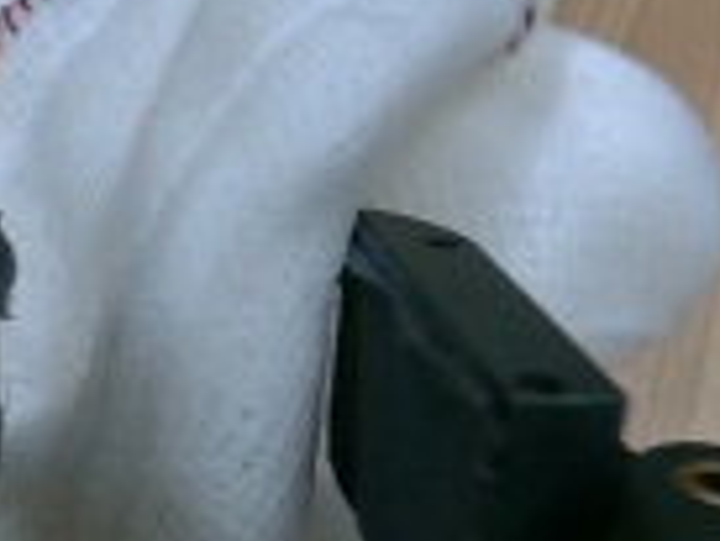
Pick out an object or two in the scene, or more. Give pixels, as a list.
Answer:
- cloth [139,44]

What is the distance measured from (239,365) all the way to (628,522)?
35 millimetres

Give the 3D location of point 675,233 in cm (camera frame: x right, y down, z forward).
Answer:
(3.1, -0.4, 12.9)

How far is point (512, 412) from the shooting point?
0.077 m

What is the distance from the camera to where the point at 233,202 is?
10.3cm

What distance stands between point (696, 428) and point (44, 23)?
0.096 meters

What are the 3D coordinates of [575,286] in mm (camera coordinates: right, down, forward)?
(21, 2, 126)

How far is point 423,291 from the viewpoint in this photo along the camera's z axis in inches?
3.59

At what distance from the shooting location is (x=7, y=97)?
5.30 inches

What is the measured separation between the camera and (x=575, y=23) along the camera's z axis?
0.185 meters

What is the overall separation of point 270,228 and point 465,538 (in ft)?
0.111

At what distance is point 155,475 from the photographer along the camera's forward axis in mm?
97

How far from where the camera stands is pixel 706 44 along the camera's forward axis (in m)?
0.187

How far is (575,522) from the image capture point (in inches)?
3.17
